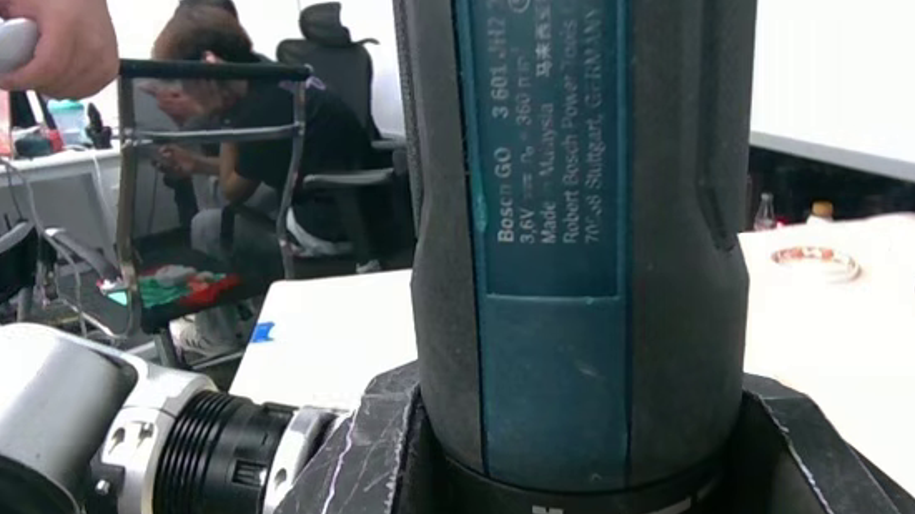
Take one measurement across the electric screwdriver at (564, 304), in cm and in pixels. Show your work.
Real size ≈ 3.4 cm
Opposite edges: (415, 304), (746, 304)
Apparent size = 746 − 415 = 331 px
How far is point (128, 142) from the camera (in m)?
1.187
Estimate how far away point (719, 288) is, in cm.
6.5
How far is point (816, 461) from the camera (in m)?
0.064
